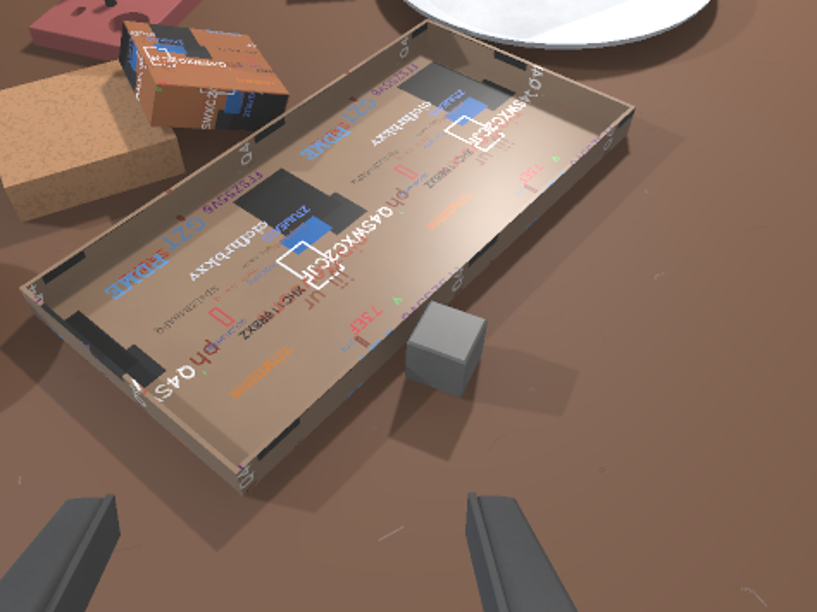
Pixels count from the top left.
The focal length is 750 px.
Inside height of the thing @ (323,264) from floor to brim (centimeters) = 1.8cm
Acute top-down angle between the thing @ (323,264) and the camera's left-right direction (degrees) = 51 degrees
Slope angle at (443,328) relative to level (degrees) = 0 degrees
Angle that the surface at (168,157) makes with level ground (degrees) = 90 degrees
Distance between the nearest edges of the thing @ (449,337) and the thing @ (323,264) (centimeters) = 0.6cm
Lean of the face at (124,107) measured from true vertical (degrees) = 90 degrees
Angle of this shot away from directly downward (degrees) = 41 degrees
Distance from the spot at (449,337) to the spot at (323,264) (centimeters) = 9.8cm
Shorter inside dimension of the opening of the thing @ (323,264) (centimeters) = 15.7cm
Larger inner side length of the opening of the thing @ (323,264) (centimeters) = 32.7cm
